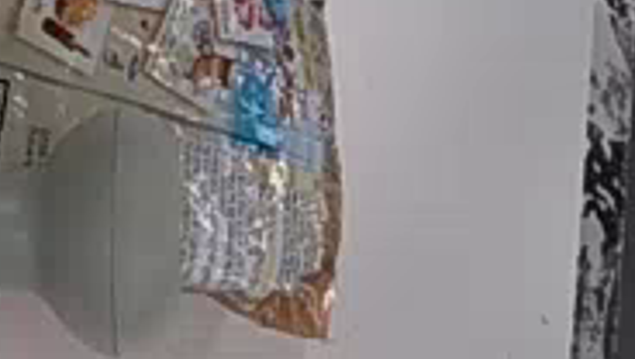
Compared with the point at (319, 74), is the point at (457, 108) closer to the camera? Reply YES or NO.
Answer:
NO
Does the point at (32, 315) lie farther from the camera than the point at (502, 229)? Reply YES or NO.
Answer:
NO
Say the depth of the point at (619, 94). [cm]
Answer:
217.7 cm
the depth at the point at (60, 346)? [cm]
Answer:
29.5 cm
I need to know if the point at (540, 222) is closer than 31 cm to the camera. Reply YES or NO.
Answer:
NO
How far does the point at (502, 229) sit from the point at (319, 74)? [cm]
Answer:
20.3 cm
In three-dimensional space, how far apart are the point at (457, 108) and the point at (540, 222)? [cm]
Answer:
10.3 cm
